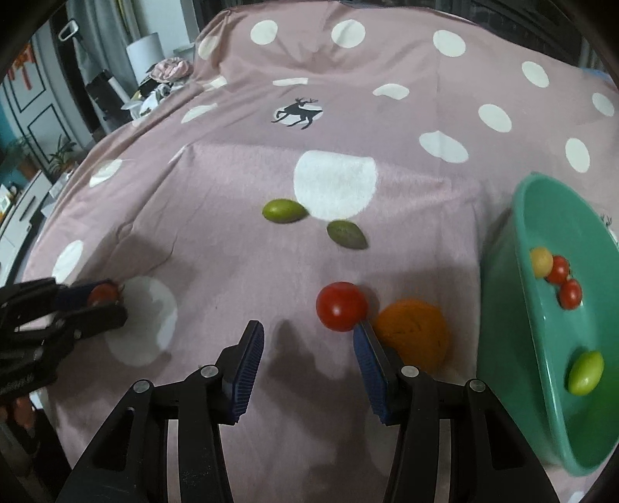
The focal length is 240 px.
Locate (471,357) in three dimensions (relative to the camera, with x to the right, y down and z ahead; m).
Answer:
(0.084, 0.047, 0.094)

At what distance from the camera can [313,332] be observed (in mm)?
141

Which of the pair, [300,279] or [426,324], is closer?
[426,324]

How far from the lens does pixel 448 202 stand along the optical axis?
0.153 meters

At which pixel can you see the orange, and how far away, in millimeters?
[412,334], 101 millimeters

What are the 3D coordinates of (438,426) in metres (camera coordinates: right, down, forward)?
(0.037, 0.045, 0.048)

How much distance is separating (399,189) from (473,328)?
0.116 meters

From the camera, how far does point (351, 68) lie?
352mm

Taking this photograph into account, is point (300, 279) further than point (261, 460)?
Yes

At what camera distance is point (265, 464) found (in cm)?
9.8

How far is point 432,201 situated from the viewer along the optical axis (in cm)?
15.9

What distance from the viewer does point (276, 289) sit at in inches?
6.22

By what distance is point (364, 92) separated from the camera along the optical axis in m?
0.332

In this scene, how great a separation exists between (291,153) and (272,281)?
4.36 inches

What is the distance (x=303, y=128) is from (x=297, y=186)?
0.127m

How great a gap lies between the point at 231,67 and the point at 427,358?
0.635 m

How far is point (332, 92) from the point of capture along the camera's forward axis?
0.333 m

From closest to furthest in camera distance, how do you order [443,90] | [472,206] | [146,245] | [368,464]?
1. [368,464]
2. [472,206]
3. [146,245]
4. [443,90]
